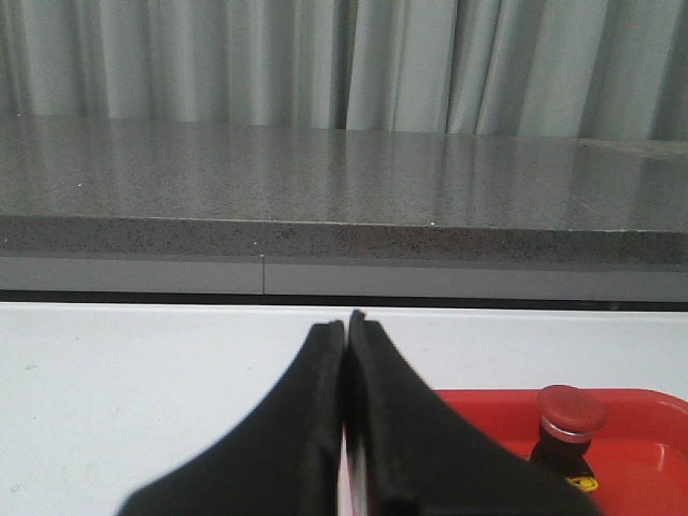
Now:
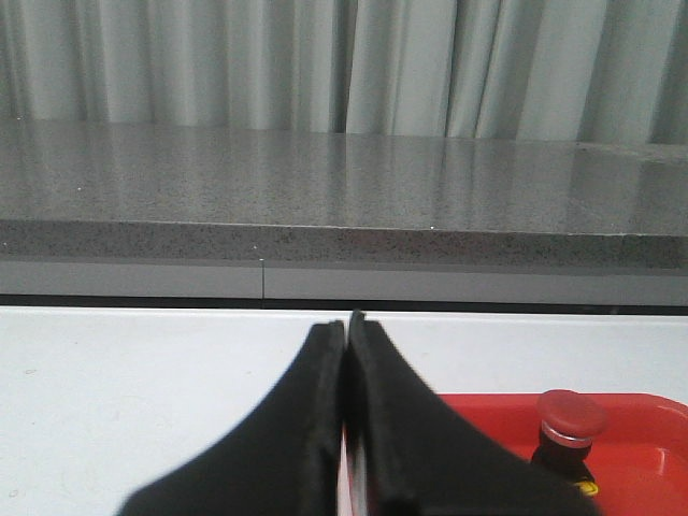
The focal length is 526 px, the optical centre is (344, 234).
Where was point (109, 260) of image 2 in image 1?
[109, 256]
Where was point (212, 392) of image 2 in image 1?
[212, 388]
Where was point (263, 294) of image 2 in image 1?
[264, 289]
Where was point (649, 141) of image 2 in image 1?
[650, 138]
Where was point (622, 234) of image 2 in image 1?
[623, 230]
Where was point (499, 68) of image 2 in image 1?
[500, 65]
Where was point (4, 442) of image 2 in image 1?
[5, 437]
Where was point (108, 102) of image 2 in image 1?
[108, 99]
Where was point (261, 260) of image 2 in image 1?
[262, 256]
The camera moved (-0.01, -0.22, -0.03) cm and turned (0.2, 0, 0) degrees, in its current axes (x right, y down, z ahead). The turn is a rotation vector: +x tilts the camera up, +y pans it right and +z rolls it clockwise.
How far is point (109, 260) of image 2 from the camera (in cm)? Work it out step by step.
In image 1: (109, 256)
Lens distortion: small
Without the rotation = (109, 256) rotated by (-0.2, 0, 0) degrees = (109, 258)
Shift in y = 258 - 260 = -2 px, too small to triangulate
Depth ~ 55.9 cm
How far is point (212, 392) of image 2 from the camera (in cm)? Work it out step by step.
In image 1: (212, 388)
Lens distortion: small
Without the rotation = (212, 388) rotated by (-0.2, 0, 0) degrees = (212, 390)
Shift in y = 390 - 392 = -2 px, too small to triangulate
Depth ~ 44.3 cm
